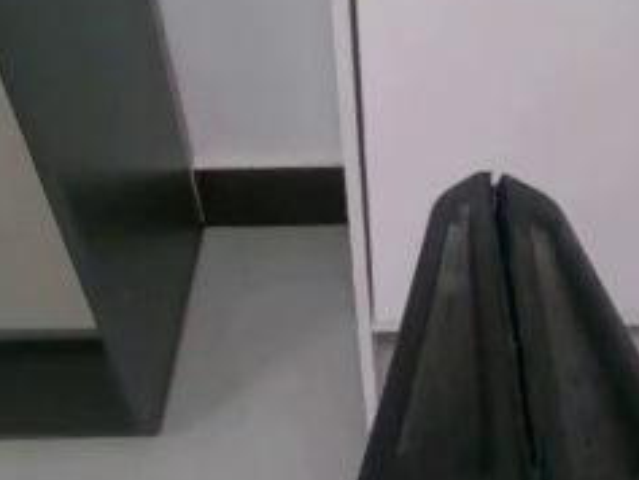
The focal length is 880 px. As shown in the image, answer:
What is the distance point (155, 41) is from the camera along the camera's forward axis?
0.804 meters

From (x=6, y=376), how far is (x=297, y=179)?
1.106 feet

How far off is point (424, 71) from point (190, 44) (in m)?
0.377

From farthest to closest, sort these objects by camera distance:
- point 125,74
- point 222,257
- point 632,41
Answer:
point 222,257 → point 125,74 → point 632,41

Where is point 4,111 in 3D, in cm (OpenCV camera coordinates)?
(-18.8, -7.7, 55.8)

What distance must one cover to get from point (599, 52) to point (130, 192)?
0.404 meters

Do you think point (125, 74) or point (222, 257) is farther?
point (222, 257)

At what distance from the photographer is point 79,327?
688 mm

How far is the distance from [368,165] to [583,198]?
14.7 centimetres

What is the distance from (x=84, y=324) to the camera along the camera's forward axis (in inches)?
27.07

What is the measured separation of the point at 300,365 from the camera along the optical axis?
2.749 feet

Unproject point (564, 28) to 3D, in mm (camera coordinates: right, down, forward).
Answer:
(142, -122, 496)

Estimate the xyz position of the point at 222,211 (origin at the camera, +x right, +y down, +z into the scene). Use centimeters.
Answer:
(-10.0, -3.0, 96.8)

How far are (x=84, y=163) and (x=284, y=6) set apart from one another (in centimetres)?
26.5

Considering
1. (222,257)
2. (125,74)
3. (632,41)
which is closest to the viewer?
(632,41)

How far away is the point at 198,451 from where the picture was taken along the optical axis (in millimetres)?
786

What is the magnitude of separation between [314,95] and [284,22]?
8.0cm

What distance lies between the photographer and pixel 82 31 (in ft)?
2.107

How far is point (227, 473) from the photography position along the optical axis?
30.25 inches

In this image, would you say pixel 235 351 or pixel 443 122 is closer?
pixel 443 122

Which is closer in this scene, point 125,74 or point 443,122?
point 443,122

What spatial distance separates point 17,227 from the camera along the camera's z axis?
62.2cm

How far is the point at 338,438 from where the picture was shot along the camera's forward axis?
781 millimetres
